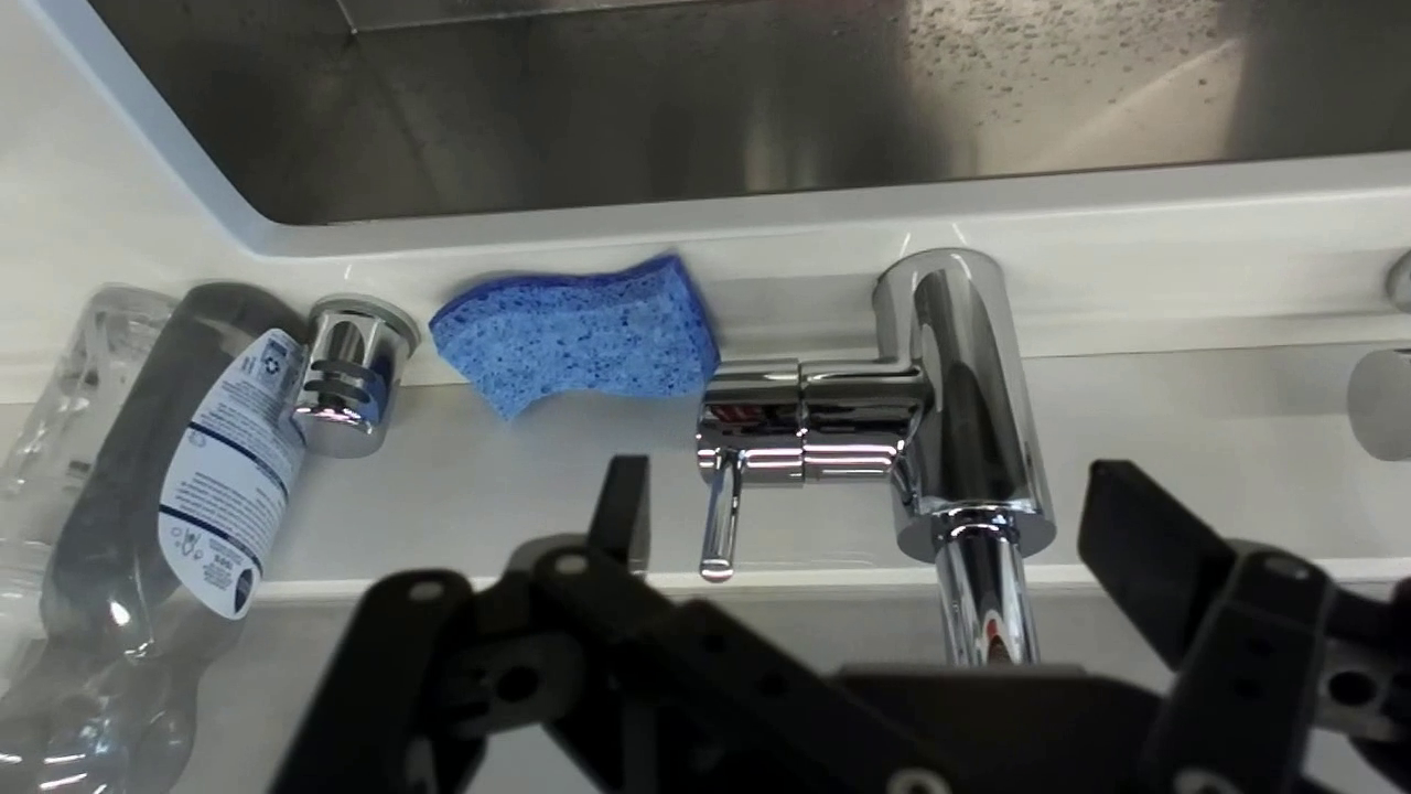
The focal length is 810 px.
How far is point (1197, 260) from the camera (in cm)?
31.8
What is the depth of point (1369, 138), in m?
0.32
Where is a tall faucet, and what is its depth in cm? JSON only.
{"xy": [962, 398], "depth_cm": 28.5}
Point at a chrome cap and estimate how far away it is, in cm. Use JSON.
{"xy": [358, 376], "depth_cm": 33.4}
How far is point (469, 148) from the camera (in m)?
0.38
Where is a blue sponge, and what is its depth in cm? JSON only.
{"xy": [584, 335], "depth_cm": 33.8}
